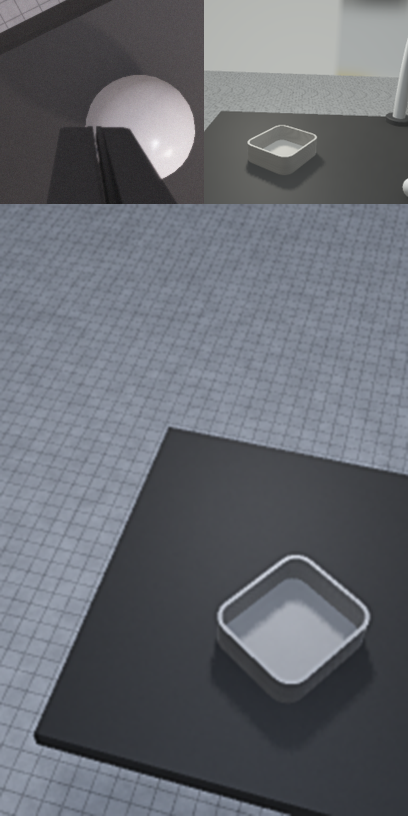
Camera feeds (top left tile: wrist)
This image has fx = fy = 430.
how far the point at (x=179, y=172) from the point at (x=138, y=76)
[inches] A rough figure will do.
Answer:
3 in.
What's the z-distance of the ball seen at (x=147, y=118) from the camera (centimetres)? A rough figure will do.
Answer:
16 cm.
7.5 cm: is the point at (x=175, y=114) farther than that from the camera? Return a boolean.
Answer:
True
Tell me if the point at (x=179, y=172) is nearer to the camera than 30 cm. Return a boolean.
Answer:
True
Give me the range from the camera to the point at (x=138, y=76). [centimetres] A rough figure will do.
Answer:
17 cm.
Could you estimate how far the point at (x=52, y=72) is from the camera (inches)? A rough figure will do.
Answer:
7 in.
